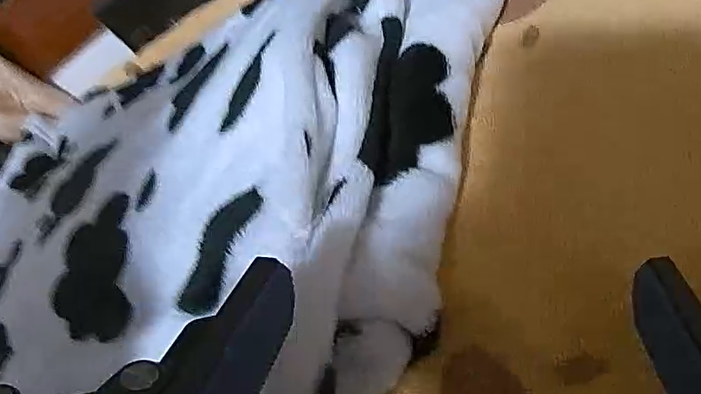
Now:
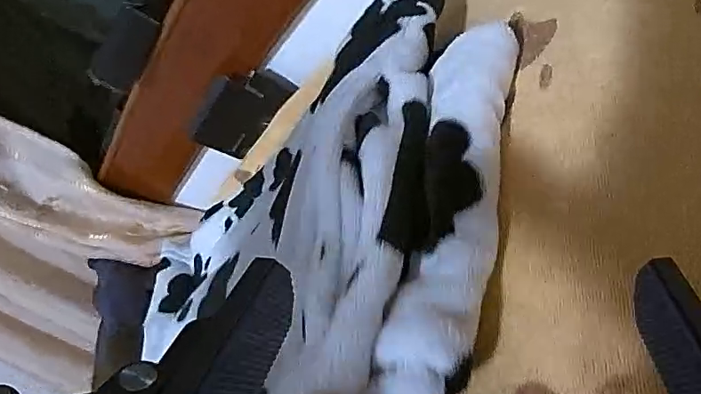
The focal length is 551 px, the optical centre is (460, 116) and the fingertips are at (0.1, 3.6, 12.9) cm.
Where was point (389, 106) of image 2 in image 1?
[365, 15]
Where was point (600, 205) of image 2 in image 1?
[580, 172]
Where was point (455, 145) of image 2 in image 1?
[429, 74]
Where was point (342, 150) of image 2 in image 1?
[314, 44]
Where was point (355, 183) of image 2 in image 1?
[327, 83]
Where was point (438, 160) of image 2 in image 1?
[409, 85]
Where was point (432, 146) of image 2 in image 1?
[403, 70]
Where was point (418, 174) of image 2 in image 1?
[385, 96]
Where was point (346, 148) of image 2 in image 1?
[318, 43]
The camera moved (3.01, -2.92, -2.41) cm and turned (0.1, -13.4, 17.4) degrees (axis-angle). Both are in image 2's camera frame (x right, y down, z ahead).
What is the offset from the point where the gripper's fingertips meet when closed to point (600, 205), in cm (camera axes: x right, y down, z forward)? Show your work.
In image 1: (580, 172)
Lens distortion: small
Corrected for the turn = (580, 172) rotated by (-0.1, 13.4, -17.4) degrees = (736, 115)
Parallax in x = 736 - 600 = 136 px
Pixels from centre = 736 - 460 = 276 px
Depth = (focal length * move right - pixels from centre * move ahead) / parallax = (551 * 3.01 - 276 * (-2.41)) / 136 = (1658.51 - (-665.16)) / 136 = 2323.67 / 136 = 17.1 cm
Right of the camera ≈ 4.5 cm
Down from the camera ≈ 2.9 cm
Offset = (right, down, depth) - fingertips = (4.5, 2.9, 17.1) - (0.1, 3.6, 12.9) = (4.4, -0.7, 4.2) cm
Between the fingers? no
